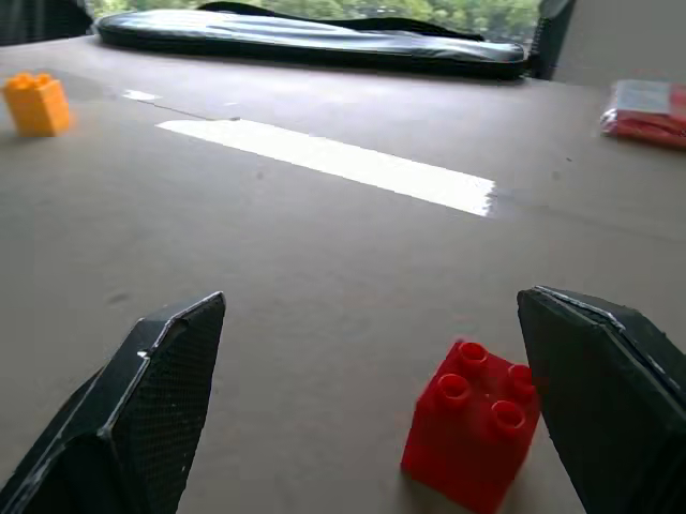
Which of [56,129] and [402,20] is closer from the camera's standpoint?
[56,129]

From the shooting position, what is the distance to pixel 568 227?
10.08 inches

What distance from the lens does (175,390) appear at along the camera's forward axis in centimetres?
7.4

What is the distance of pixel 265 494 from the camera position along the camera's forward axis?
0.127 metres

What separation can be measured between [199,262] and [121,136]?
0.639 feet

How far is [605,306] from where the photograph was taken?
2.99 inches

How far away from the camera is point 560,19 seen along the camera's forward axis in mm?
654

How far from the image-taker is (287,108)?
42.0 centimetres

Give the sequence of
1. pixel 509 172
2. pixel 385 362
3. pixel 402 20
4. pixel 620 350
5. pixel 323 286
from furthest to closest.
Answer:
1. pixel 402 20
2. pixel 509 172
3. pixel 323 286
4. pixel 385 362
5. pixel 620 350

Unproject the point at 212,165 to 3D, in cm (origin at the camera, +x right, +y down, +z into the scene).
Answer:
(-8.8, -6.6, 30.7)

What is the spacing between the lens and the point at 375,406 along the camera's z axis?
152 millimetres

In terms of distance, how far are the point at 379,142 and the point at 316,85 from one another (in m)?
0.191

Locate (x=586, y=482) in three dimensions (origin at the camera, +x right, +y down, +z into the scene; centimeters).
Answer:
(4.3, 3.8, 7.1)

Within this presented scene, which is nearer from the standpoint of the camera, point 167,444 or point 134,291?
point 167,444

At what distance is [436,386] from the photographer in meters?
0.121

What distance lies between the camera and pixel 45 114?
0.343 metres

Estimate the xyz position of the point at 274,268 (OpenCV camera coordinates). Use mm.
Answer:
(-30, 6, 213)

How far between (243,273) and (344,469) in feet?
0.350

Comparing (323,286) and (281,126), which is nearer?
(323,286)

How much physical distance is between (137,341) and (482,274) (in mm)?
180

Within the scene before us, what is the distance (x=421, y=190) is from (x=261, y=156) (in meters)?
0.122

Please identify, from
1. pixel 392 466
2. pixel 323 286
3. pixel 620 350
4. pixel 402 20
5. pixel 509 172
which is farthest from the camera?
pixel 402 20

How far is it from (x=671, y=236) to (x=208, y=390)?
0.283m
